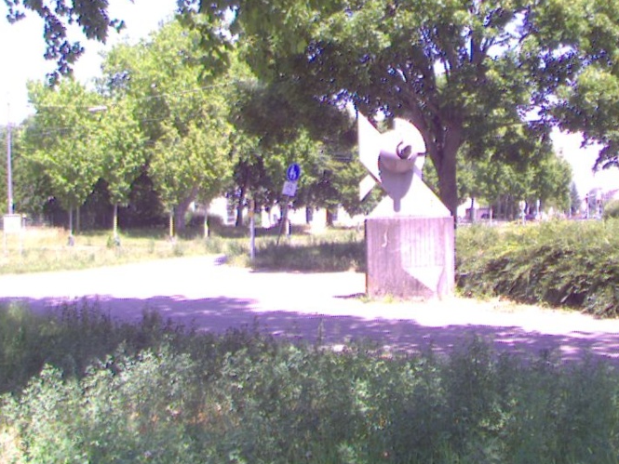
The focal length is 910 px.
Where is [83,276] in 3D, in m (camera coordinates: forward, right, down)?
(23.82, -5.83, 1.12)

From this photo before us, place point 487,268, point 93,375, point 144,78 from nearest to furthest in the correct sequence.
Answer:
point 93,375 → point 487,268 → point 144,78

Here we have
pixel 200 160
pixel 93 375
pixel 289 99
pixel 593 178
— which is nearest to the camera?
pixel 93 375

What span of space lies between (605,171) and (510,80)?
41.2ft

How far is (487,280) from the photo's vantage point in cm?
1585

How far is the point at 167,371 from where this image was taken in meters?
6.94

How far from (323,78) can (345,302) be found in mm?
8742

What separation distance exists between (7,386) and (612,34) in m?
18.7

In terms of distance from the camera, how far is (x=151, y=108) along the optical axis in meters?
63.0

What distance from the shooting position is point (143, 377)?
23.1 feet

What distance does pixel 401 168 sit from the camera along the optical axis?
1597cm

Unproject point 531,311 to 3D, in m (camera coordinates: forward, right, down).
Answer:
(13.82, 3.39, 1.17)

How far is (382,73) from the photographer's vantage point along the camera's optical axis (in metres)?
26.3

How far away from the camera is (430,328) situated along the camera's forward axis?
40.5 ft

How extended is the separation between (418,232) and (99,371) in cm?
939

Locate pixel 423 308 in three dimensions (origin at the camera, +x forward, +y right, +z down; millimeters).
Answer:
(14951, 1880, 1199)

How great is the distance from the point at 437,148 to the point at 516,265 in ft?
40.0

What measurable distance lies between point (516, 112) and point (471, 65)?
465 cm

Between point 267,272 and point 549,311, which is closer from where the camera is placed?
point 549,311

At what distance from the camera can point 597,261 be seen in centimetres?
1339

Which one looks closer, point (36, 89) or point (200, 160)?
point (200, 160)

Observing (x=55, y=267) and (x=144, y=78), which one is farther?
(x=144, y=78)

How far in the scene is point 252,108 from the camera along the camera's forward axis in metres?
25.8
